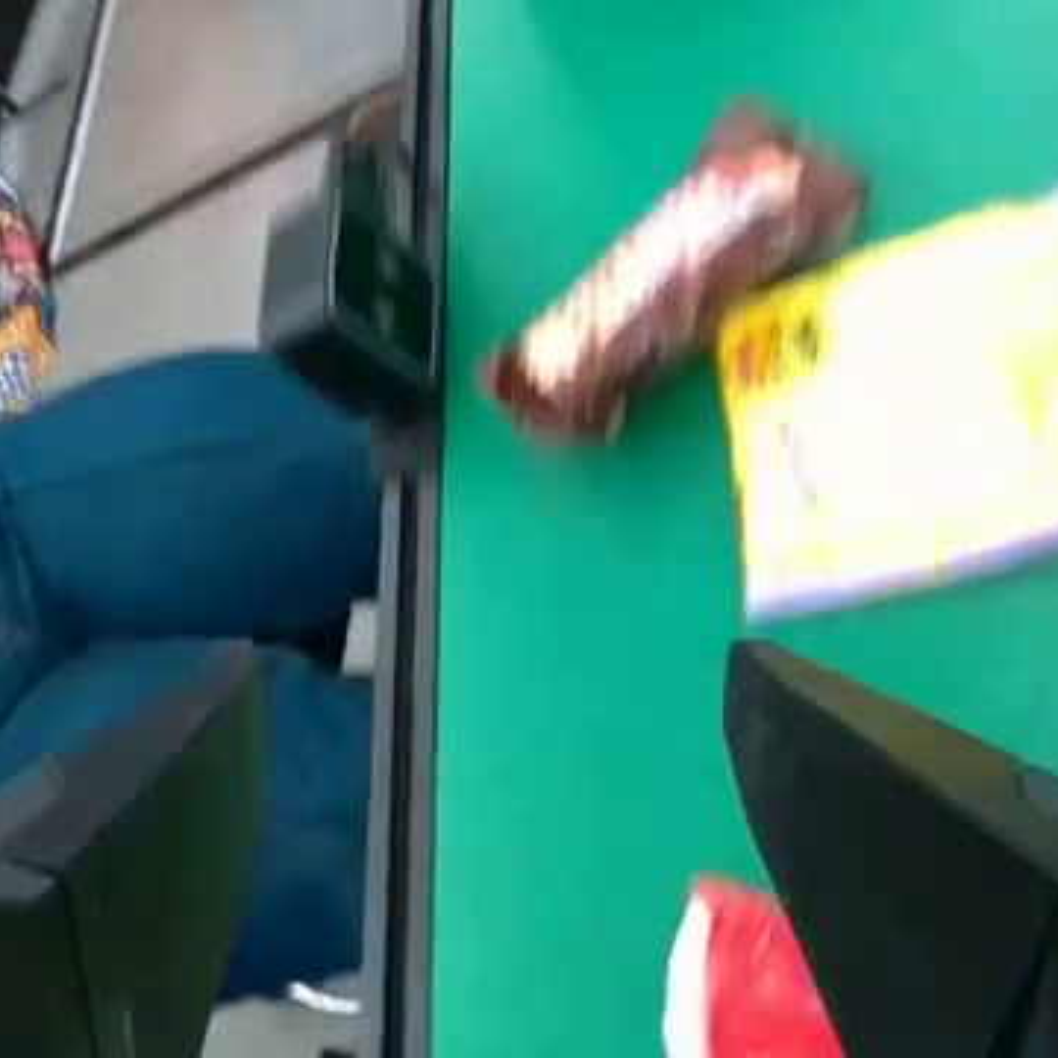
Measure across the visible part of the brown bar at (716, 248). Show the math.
Physical size ≈ 9.1 cm
Edge pixels: (536, 433), (815, 147)
Size in the image = √((815 - 536)² + (433 - 147)²) = 400 px
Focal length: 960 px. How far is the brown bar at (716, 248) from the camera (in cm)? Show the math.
Distance = focal length · physical size / size in the image = 960 · 9.1 / 400 = 21.8 cm
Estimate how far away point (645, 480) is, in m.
0.227
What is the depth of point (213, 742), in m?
0.081
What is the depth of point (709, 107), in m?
0.260
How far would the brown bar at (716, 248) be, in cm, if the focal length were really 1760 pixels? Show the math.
Distance = focal length · physical size / size in the image = 1760 · 9.1 / 400 = 40.0 cm
